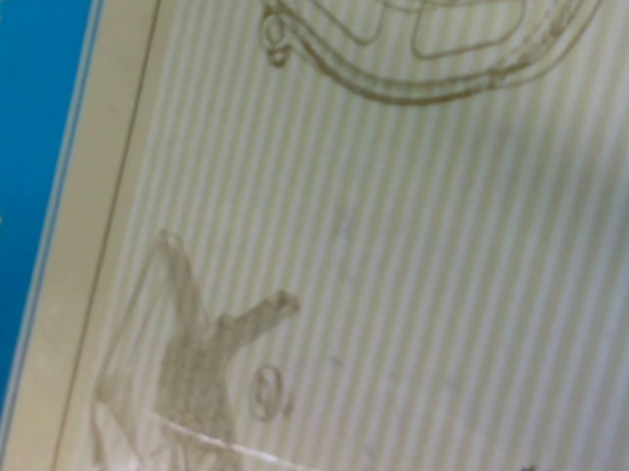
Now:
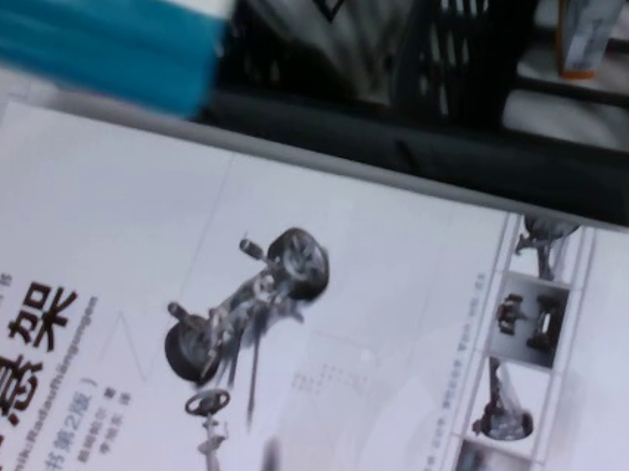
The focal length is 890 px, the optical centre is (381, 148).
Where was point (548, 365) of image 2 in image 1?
out of view
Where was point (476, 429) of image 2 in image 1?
out of view
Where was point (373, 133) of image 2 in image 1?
out of view
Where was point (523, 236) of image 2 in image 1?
out of view
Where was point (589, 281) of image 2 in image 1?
out of view
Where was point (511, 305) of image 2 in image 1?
out of view
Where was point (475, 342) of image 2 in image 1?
out of view
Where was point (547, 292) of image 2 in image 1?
out of view
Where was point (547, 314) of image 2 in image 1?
out of view
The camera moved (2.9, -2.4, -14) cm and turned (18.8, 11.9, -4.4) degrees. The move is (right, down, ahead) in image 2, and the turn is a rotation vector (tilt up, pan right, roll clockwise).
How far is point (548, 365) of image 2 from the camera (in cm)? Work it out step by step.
In image 1: out of view, so can't triangulate
Estimated depth ~ 26.4 cm
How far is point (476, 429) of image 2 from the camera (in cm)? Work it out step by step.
In image 1: out of view, so can't triangulate
Estimated depth ~ 26.4 cm
